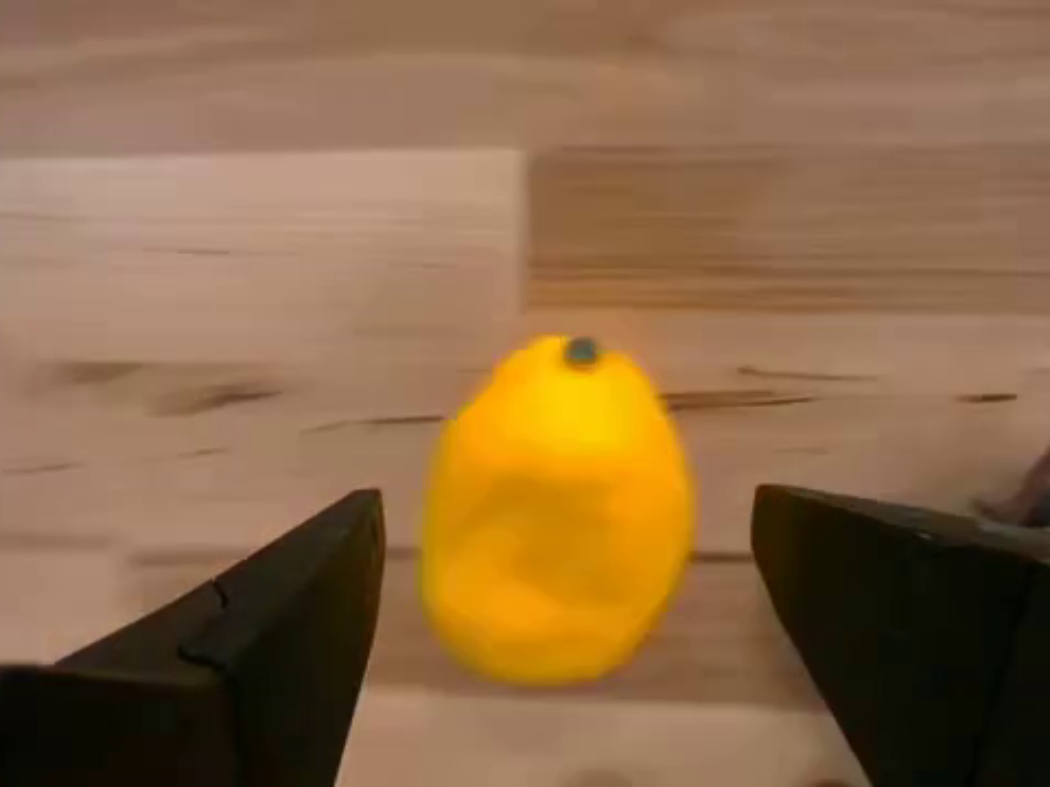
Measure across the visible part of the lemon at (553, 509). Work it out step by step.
True size: about 5.2 cm
Edge pixels: (426, 497), (694, 524)
Size in pixels = sqrt((694 - 426)^2 + (524 - 497)^2) = 269 px
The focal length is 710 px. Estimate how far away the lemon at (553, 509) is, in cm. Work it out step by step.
Depth = focal length * true size / size in pixels = 710 * 5.2 / 269 = 13.7 cm
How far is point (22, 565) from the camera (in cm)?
19.1
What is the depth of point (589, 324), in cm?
15.1
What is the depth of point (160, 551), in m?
0.18
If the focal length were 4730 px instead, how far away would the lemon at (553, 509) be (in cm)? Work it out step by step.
Depth = focal length * true size / size in pixels = 4730 * 5.2 / 269 = 91.4 cm
